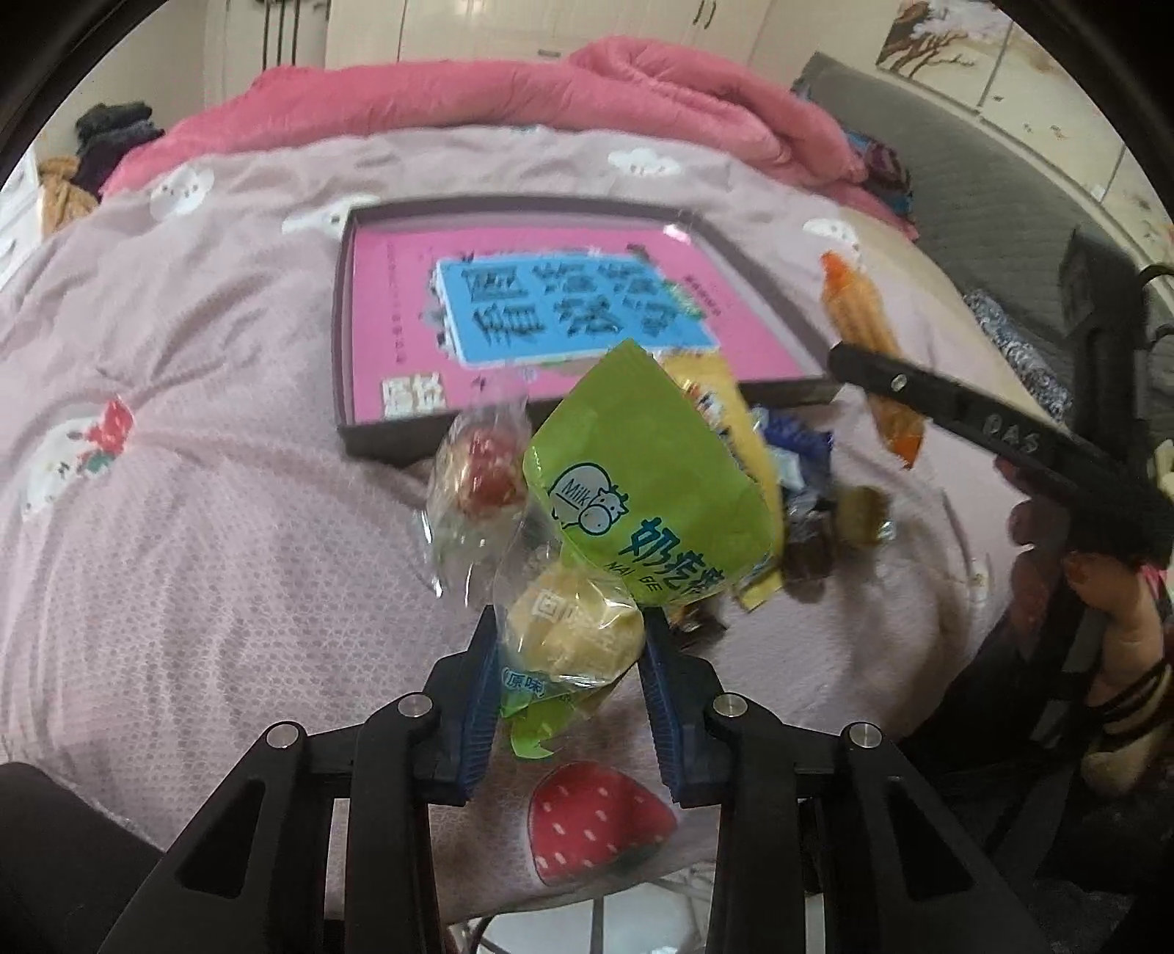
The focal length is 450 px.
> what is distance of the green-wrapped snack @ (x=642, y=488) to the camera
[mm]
96 mm
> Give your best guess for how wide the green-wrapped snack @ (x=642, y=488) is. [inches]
1.6 in
